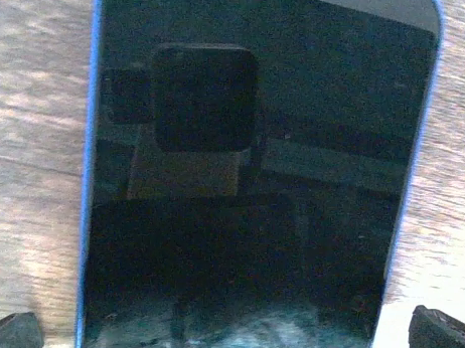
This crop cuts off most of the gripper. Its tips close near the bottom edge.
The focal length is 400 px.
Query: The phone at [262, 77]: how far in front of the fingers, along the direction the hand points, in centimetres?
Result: 1.5
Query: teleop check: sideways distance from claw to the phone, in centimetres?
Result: right by 0.8
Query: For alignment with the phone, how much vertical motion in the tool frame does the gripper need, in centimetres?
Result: up by 5.8
